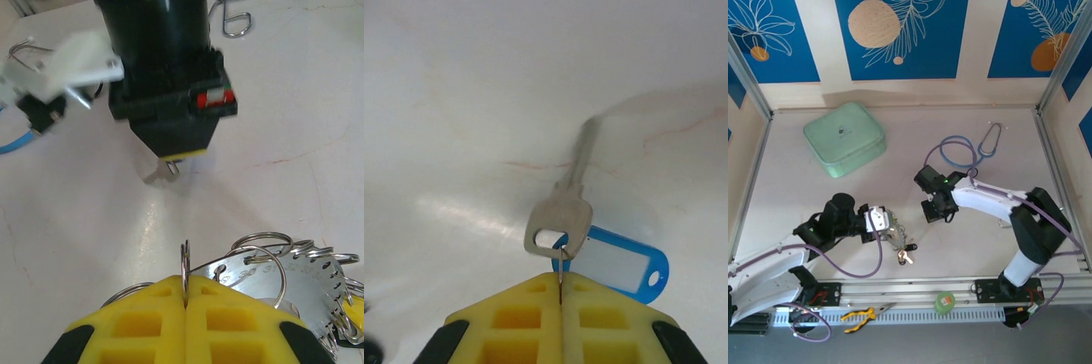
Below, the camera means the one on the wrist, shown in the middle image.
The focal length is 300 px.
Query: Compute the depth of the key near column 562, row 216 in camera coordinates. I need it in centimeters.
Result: About 11.5 centimeters.
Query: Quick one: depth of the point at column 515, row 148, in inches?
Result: It's roughly 4.6 inches from the lens.
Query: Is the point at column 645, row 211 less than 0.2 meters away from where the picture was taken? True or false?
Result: true
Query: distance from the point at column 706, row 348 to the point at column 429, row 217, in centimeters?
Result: 14.1 centimeters
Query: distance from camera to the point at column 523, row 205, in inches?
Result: The camera is 4.9 inches from the point at column 523, row 205.
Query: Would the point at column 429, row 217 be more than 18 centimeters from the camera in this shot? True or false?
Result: false
